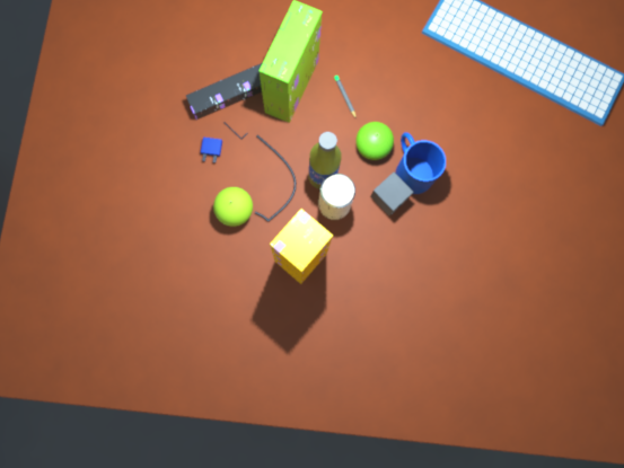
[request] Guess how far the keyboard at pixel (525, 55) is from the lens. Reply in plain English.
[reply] Close to 1.31 meters.
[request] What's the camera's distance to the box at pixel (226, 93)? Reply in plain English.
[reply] About 1.26 meters from the camera.
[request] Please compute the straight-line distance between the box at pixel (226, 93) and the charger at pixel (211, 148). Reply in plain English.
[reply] Looks like 0.12 meters.
